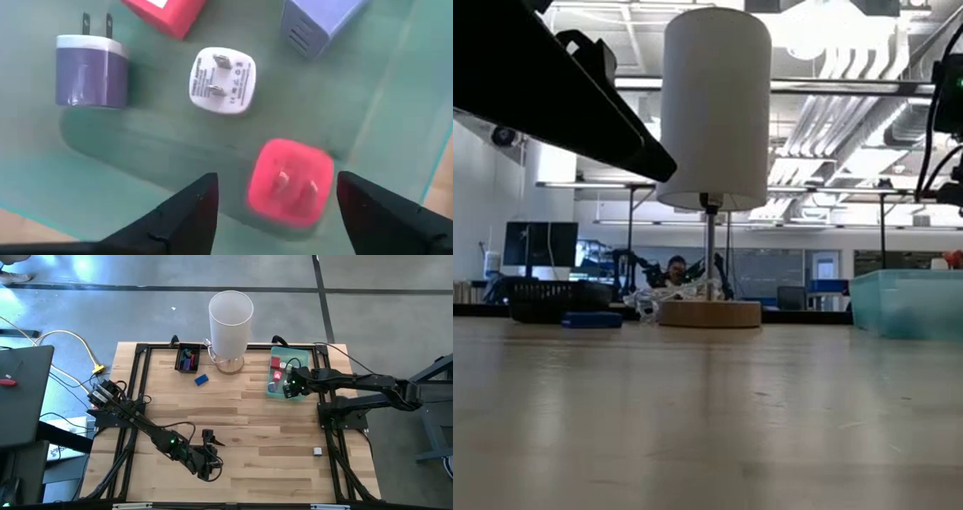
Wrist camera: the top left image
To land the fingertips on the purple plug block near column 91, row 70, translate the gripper 9.0 cm to the left, 3.8 cm up and 4.1 cm forward.
